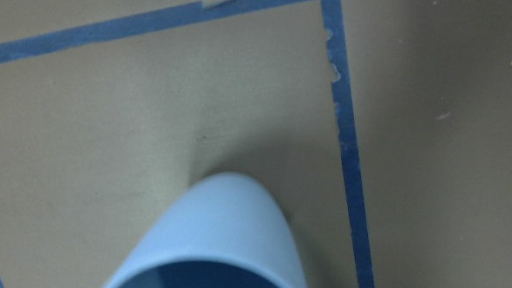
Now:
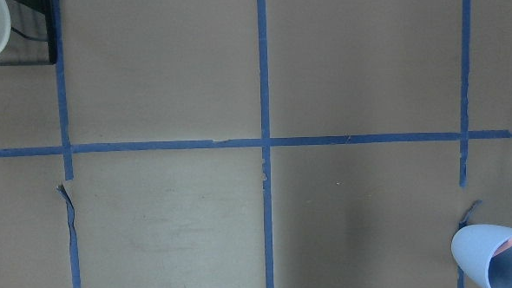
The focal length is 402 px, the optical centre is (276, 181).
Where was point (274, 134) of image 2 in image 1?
out of view
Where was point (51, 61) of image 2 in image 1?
out of view
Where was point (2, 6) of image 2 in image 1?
out of view
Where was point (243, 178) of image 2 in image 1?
[285, 83]
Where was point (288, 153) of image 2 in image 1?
[386, 6]
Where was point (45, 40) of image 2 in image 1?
out of view
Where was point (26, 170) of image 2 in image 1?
out of view
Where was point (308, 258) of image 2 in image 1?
[446, 238]
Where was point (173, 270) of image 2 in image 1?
hidden
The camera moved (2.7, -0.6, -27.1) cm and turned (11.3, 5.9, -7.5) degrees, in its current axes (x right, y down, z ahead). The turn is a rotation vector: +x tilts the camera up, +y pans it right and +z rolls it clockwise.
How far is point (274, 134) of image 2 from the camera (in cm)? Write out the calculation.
Same point in image 1: out of view, so can't triangulate
Estimated depth ≈ 48.5 cm
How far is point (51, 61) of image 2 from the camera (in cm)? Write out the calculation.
Same point in image 1: out of view, so can't triangulate
Estimated depth ≈ 47.2 cm
